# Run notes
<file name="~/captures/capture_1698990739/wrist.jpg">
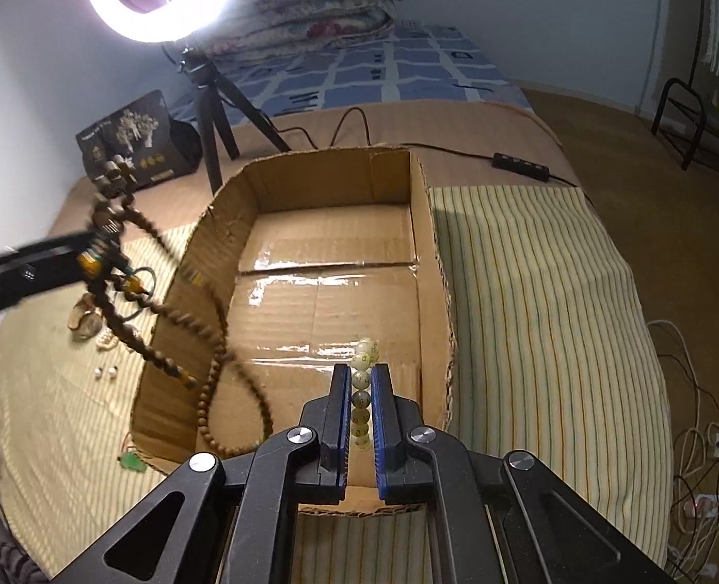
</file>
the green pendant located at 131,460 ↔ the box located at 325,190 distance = 11.7 in
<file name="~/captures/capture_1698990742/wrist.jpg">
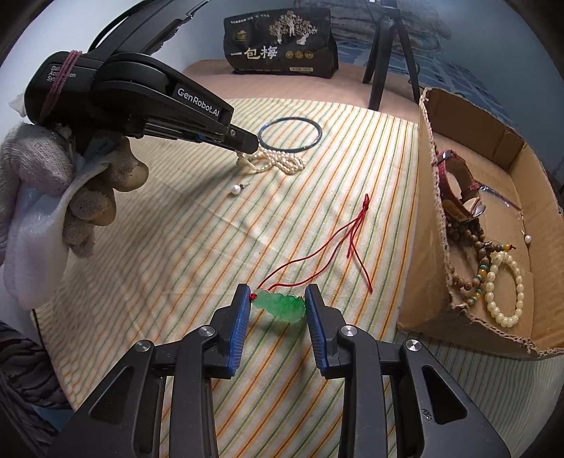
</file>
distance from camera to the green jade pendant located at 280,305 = 4.5 in
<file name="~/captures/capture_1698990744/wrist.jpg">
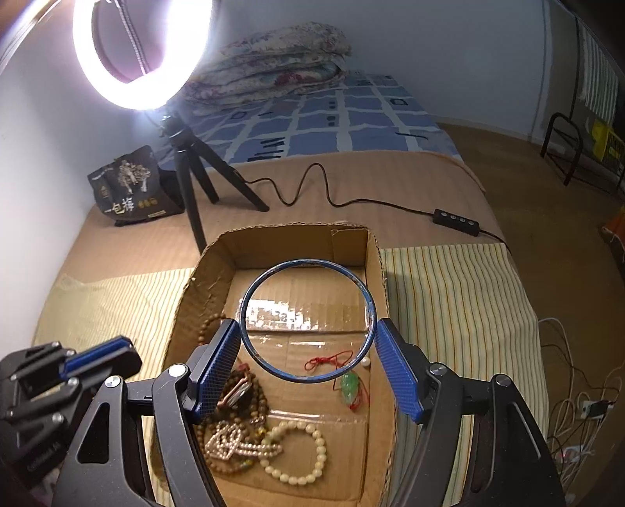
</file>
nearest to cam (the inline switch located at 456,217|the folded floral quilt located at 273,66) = the inline switch
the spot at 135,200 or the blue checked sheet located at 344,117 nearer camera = the spot at 135,200
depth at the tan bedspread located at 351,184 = 14.2 in
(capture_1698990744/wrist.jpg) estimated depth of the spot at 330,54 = 25.8 in
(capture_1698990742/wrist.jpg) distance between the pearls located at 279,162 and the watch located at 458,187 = 6.7 in
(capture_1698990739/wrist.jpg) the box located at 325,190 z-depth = 11.2 in
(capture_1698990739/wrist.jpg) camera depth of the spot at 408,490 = 2.6 in
